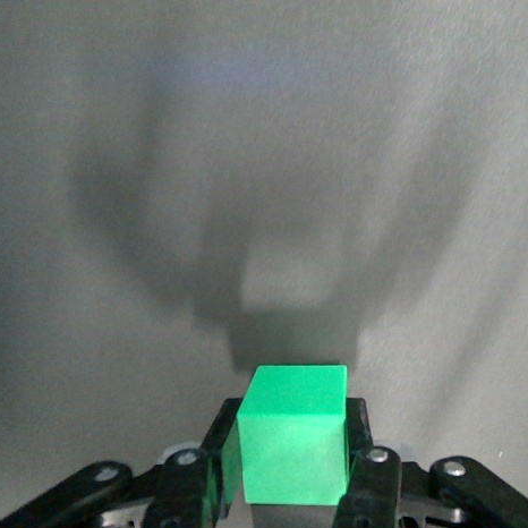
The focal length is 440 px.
What's the green cube's width? Report lengths in centimeters. Answer in JSON.

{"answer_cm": 3.4}

